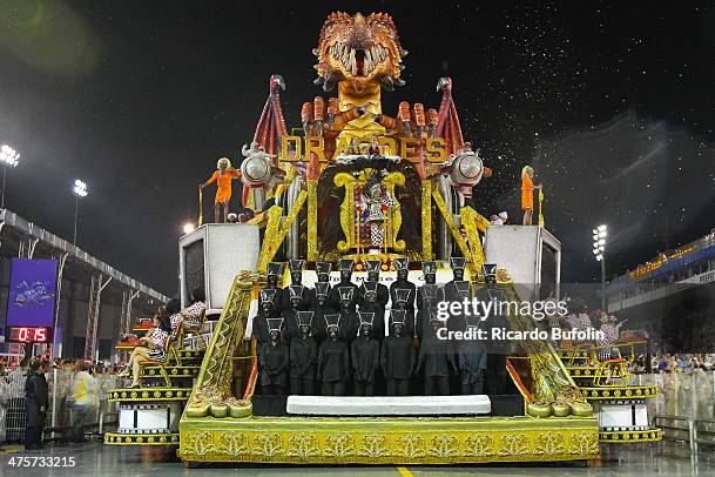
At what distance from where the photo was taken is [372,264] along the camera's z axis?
444 inches

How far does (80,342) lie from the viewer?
179 ft

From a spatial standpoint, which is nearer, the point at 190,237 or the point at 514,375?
the point at 514,375

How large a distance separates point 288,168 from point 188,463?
7712 mm

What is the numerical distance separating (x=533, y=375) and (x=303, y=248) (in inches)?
249

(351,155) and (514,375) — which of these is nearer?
(514,375)

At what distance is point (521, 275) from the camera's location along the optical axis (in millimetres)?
14006

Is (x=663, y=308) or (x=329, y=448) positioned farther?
(x=663, y=308)

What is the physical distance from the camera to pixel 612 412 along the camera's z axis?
9.73 m

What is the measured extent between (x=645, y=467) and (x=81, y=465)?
686 centimetres

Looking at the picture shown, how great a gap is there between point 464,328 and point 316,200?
5.65m

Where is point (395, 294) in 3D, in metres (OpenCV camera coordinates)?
(0.53, 0.78, 10.76)

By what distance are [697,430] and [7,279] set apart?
107 feet

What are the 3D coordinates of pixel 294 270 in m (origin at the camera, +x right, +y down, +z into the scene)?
(-0.91, 0.46, 11.06)

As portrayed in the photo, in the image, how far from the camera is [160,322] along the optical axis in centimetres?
1341

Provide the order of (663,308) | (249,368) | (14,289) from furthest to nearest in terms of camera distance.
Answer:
(14,289), (663,308), (249,368)

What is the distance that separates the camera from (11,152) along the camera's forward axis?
29.2m

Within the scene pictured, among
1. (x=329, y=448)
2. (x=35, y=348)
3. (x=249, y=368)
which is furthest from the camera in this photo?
(x=35, y=348)

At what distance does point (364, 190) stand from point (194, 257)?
359 centimetres

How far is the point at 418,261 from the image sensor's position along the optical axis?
48.1 feet

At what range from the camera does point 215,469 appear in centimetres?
885

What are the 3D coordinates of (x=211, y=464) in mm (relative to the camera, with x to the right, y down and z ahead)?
(-1773, 2753, 9369)

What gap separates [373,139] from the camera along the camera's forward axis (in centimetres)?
1520
